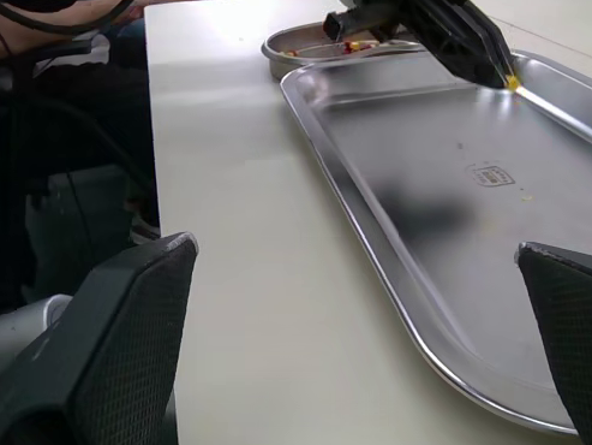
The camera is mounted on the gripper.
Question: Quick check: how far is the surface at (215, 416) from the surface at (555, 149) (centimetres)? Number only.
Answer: 25.8

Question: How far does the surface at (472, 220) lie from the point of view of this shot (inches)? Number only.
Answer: 9.4

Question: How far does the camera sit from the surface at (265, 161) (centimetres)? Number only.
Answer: 30.3

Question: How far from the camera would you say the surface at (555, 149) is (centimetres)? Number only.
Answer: 29.0

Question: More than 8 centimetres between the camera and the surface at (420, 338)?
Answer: yes

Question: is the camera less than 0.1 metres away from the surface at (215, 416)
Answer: no

